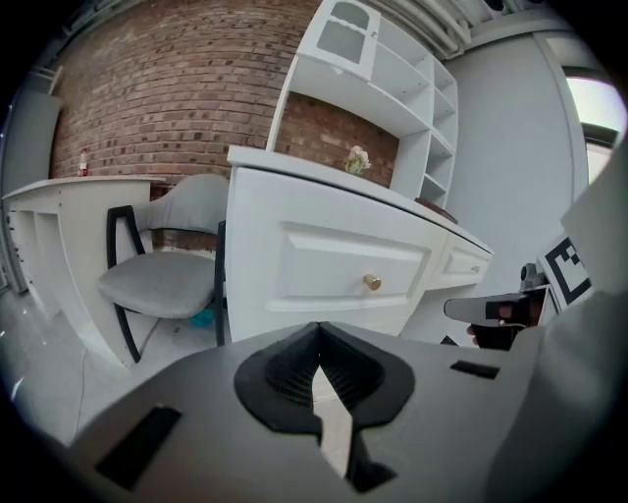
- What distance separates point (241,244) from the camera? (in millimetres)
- 151 millimeters
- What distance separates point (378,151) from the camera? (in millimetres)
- 865 millimeters
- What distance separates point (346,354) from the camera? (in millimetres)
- 74 millimeters
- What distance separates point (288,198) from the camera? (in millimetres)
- 149 millimeters
